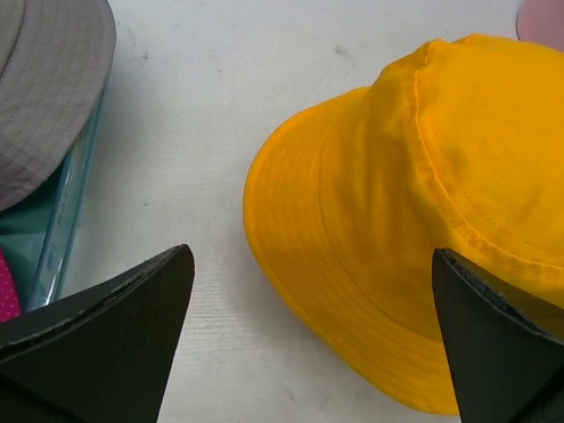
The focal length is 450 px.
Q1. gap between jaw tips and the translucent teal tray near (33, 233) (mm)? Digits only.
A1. 273

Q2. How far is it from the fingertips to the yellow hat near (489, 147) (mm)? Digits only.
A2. 83

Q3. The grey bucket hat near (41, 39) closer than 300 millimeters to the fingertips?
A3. Yes.

